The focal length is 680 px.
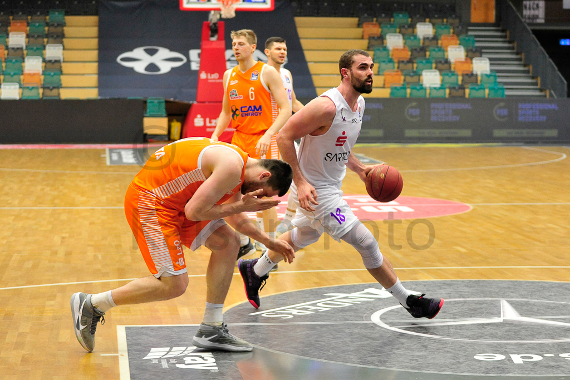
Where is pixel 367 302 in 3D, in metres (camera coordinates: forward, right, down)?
(4.97, 0.61, 0.83)

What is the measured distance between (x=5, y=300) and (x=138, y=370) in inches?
73.0

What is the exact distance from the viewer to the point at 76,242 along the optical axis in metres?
7.05

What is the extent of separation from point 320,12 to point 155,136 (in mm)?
8951

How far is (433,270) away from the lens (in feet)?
19.7

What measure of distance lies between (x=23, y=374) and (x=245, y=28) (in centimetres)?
2005

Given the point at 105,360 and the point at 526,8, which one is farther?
the point at 526,8

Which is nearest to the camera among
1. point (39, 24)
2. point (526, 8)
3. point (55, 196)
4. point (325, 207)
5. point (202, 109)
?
point (325, 207)

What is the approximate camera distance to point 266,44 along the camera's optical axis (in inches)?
278

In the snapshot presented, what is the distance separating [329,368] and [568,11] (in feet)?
82.8

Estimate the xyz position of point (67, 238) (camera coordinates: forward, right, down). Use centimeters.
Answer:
(727, -233, 52)

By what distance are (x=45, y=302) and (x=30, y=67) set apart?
16.7 metres

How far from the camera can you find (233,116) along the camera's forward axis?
21.7 feet

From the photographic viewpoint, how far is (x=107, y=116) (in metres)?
17.9

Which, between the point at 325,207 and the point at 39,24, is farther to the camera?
the point at 39,24

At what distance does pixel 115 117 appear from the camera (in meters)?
17.9

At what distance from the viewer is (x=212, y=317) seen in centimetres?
398

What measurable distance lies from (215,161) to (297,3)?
69.3 ft

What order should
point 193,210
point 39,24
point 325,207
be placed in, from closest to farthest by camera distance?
point 193,210, point 325,207, point 39,24

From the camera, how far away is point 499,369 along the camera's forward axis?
3.67 meters

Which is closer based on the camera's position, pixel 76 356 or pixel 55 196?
pixel 76 356

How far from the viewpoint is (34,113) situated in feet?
57.9

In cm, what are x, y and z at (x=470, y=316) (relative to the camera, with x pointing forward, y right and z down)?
(465, 127, 86)
